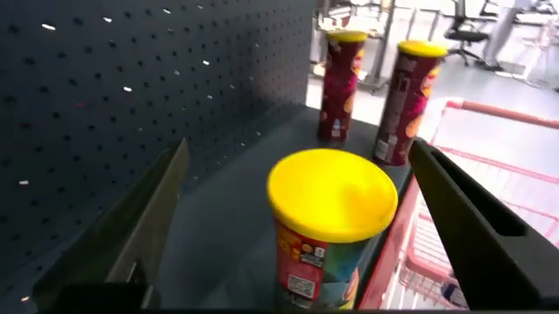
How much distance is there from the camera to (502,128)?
8.968 ft

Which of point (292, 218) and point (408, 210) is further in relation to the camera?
point (408, 210)

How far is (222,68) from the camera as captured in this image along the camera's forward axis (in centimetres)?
44.9

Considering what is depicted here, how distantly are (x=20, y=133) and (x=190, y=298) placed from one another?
0.230m

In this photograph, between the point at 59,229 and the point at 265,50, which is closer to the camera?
the point at 59,229

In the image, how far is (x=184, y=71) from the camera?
39.0 cm

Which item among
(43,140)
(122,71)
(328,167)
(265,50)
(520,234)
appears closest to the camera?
(520,234)

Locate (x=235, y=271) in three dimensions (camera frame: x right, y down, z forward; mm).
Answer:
(-50, 127, 336)

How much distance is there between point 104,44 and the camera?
296 mm

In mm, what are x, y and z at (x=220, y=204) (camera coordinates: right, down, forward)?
(-86, 62, 430)

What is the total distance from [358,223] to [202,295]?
0.791 feet

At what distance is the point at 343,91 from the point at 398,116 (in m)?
0.108

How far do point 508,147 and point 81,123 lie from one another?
3.094 m

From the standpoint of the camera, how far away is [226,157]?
51.2 centimetres

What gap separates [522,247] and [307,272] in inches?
4.34

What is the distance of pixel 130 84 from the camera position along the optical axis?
0.331 meters

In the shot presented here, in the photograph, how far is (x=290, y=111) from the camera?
2.237ft

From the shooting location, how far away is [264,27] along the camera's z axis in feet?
1.701

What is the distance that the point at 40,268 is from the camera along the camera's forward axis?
0.996 feet

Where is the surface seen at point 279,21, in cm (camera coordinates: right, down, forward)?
(0.4, -28.0, 55.7)

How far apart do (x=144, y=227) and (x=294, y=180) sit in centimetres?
9.1

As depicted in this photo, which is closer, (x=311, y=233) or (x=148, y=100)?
(x=311, y=233)

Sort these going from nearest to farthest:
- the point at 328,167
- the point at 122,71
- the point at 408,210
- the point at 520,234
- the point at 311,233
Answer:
the point at 520,234
the point at 311,233
the point at 328,167
the point at 122,71
the point at 408,210
